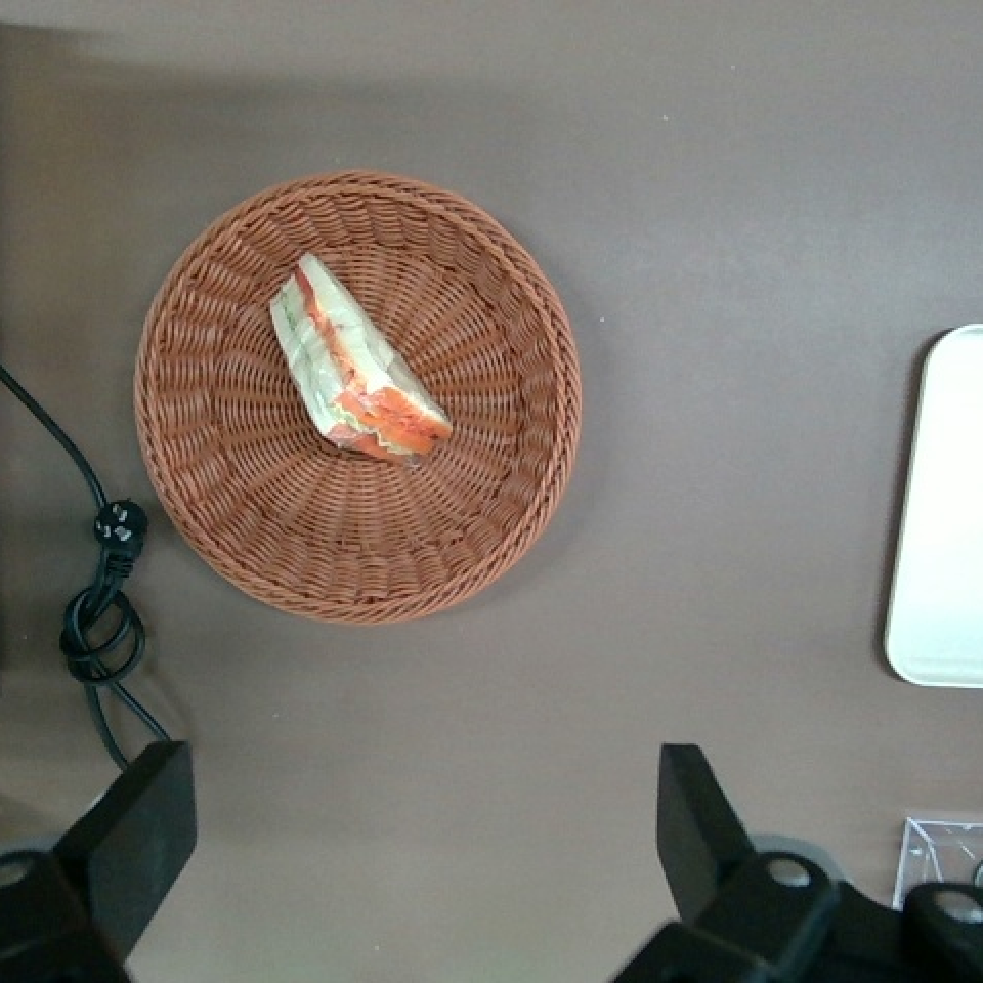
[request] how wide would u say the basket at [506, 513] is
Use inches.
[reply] 11in.
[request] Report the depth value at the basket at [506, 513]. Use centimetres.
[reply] 55cm.
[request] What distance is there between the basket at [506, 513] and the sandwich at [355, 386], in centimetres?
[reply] 15cm.
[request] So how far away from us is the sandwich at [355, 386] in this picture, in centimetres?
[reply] 44cm.
